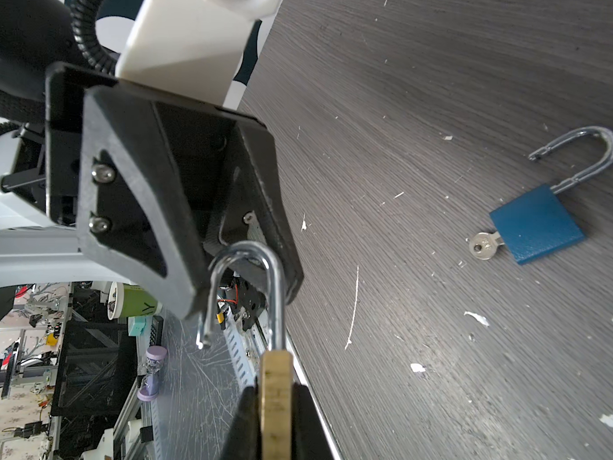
| camera range to the spot at pixel [535, 425] | 0.194 m |
| farthest of the spot at pixel [566, 386] and the spot at pixel [306, 369] | The spot at pixel [306, 369] |
| which farther the spot at pixel [136, 443] or the spot at pixel [447, 178] | The spot at pixel [136, 443] |
| more distant: the spot at pixel [393, 5] or the spot at pixel [542, 392] | The spot at pixel [393, 5] |
| the spot at pixel [542, 392] to the spot at pixel [306, 369] dist | 0.209 m |
| 3D dist the spot at pixel [136, 443] to the spot at pixel [447, 178] | 0.820 m |
| spatial distance the spot at pixel [566, 386] to the spot at pixel [535, 425] | 0.029 m |
